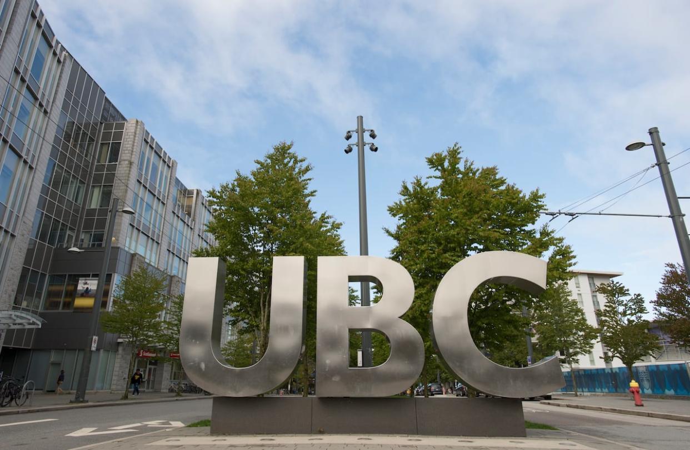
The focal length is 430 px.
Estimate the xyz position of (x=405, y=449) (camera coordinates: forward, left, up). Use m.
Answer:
(7.47, -1.05, -3.90)

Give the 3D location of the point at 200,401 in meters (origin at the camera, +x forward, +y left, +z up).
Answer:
(30.86, 10.35, -12.67)

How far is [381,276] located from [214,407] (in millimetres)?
4781

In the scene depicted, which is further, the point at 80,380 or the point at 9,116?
the point at 9,116

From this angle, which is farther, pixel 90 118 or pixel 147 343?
pixel 90 118

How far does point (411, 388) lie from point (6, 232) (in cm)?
2714

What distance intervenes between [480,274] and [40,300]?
34.9 m

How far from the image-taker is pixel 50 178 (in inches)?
1300

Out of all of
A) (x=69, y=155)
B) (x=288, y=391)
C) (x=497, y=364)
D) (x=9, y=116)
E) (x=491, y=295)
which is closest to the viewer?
(x=497, y=364)

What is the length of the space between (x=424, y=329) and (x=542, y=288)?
6167 millimetres

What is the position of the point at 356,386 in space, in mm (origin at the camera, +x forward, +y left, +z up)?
(9227, -245, -3465)

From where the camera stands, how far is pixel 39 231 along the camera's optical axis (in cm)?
3206

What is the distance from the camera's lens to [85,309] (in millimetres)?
32781

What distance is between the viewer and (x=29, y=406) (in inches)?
671

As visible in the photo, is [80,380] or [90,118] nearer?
[80,380]

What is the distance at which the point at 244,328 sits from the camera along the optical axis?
1962 centimetres

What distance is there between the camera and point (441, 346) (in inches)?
365

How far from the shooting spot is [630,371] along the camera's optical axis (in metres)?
31.2

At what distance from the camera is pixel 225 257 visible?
17344 mm

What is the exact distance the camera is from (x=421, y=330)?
15.4m

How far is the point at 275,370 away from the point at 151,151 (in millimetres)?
38585

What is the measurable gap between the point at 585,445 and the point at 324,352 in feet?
18.2

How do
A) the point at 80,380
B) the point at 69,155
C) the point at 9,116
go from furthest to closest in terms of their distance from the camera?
the point at 69,155
the point at 9,116
the point at 80,380
